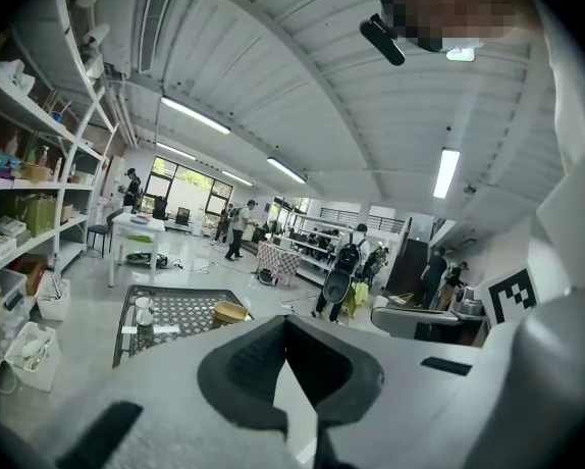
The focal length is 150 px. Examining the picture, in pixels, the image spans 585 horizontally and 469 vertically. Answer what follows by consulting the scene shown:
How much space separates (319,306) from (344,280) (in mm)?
597

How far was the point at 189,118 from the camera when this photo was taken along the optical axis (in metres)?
2.458

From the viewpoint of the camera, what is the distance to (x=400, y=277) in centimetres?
468.3

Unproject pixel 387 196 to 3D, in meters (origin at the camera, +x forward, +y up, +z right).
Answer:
(3.643, 1.007, 2.489)

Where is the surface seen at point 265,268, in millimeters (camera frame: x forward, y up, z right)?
(3481, -797, -627)

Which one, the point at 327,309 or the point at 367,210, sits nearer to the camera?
the point at 327,309

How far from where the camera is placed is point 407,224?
17.414ft

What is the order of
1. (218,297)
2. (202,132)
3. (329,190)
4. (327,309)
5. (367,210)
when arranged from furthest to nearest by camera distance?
(329,190) → (367,210) → (202,132) → (327,309) → (218,297)

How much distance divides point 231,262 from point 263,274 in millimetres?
1086

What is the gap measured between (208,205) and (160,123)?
3107 mm

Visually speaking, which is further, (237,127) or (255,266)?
(255,266)

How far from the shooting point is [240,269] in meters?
3.427

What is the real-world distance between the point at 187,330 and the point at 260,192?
5.663 metres

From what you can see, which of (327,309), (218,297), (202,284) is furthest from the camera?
(327,309)

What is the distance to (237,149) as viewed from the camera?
3.586m

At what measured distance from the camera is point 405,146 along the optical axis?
1845 mm

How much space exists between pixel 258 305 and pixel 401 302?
3002 millimetres

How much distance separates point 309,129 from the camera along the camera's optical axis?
2333 mm

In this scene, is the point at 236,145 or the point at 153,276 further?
the point at 236,145

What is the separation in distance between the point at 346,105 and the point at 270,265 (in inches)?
120.62

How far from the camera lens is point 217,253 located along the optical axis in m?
4.085

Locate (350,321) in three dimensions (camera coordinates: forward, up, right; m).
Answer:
(2.296, -1.457, 0.983)

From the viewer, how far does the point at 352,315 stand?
8.143 ft
